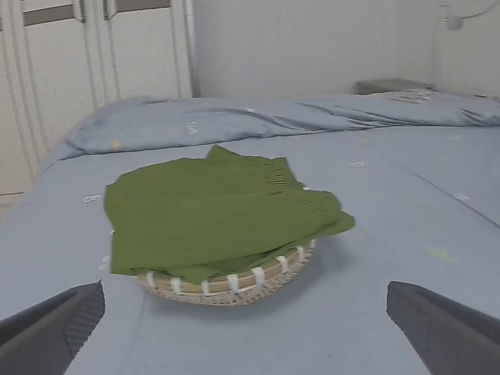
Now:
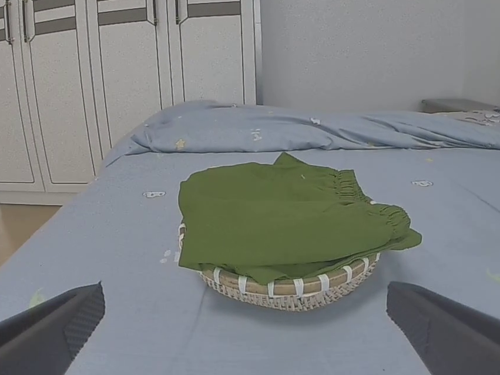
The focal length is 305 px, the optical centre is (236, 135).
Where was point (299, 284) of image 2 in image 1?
[233, 279]
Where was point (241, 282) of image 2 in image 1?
[174, 283]
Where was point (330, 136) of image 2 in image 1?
[266, 123]
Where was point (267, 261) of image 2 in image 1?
[199, 259]
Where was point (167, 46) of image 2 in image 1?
[97, 43]
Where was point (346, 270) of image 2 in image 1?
[281, 260]
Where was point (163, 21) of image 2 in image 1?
[91, 17]
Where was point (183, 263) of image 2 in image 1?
[114, 269]
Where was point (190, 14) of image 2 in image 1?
[118, 9]
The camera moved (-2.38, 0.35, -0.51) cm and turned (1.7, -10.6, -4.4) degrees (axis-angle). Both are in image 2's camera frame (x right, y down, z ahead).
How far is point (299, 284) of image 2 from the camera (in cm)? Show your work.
Same point in image 1: (233, 279)
Lens distortion: too large to triangulate
Depth ≈ 27.2 cm
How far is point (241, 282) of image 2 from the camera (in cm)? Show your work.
Same point in image 1: (174, 283)
Lens distortion: too large to triangulate
Depth ≈ 28.1 cm
